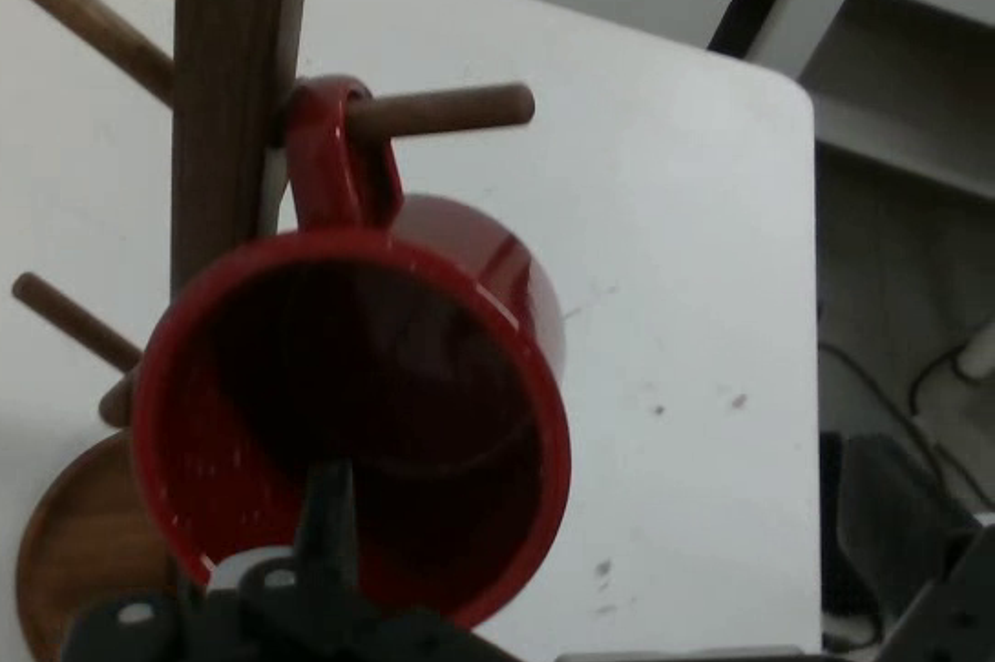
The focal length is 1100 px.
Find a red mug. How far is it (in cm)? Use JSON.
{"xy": [384, 334], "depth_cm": 31.4}
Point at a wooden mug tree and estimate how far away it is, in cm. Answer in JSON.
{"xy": [92, 548], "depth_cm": 45.1}
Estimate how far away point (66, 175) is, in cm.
57.5
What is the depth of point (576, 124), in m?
0.68
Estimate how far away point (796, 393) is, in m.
0.60
